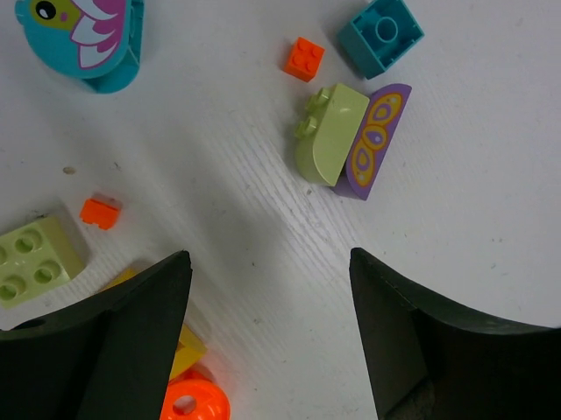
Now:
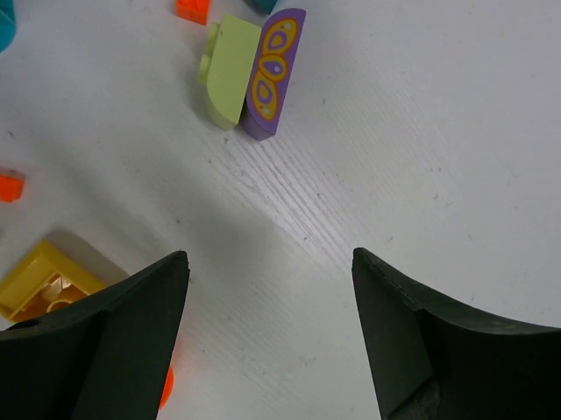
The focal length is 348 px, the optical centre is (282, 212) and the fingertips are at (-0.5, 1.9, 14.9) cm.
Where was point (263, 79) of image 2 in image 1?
[364, 147]
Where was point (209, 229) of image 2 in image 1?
[281, 274]
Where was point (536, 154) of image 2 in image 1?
out of view
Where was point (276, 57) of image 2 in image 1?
[379, 128]
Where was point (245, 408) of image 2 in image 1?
out of view
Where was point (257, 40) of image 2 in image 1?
[363, 110]
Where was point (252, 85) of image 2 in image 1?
[353, 152]
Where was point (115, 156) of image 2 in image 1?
[206, 196]
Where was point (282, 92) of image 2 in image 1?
[379, 161]
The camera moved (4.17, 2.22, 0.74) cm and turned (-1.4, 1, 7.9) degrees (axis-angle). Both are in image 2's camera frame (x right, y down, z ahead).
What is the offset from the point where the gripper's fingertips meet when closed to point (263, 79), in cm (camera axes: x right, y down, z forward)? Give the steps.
Same point in image 1: (364, 147)
Lens distortion: small
Corrected for the turn = (364, 147) rotated by (1.4, -1, -7.9) degrees = (348, 128)
Shift in x = 348 - 263 = 85 px
Pixels from centre = 348 - 282 = 66 px
Depth = (focal length * move right - pixels from centre * move ahead) / shift = (348 * 4.17 - 66 * 0.74) / 85 = (1451.16 - 48.84) / 85 = 1402.32 / 85 = 16.5 cm
Right of the camera = (x - centre x) * depth / focal length = (263 - 282) * 16.5 / 348 = -0.9 cm
Down from the camera = (y - centre y) * depth / focal length = (79 - 212) * 16.5 / 348 = -6.3 cm
Offset = (right, down, depth) - fingertips = (-0.9, -6.3, 16.5) - (-0.5, 1.9, 14.9) = (-0.4, -8.2, 1.6) cm
Between the fingers? no
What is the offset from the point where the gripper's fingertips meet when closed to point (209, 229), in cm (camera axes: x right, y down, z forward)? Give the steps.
Same point in image 1: (281, 274)
Lens distortion: small
Corrected for the turn = (281, 274) rotated by (1.4, -1, -7.9) degrees = (283, 265)
Shift in x = 283 - 209 = 74 px
Pixels from centre = 283 - 282 = 1 px
Depth = (focal length * move right - pixels from centre * move ahead) / shift = (348 * 4.17 - 1 * 0.74) / 74 = (1451.16 - 0.74) / 74 = 1450.42 / 74 = 19.6 cm
Right of the camera = (x - centre x) * depth / focal length = (209 - 282) * 19.6 / 348 = -4.1 cm
Down from the camera = (y - centre y) * depth / focal length = (229 - 212) * 19.6 / 348 = 1.0 cm
Offset = (right, down, depth) - fingertips = (-4.1, 1.0, 19.6) - (-0.5, 1.9, 14.9) = (-3.6, -0.9, 4.7) cm
Between the fingers? no
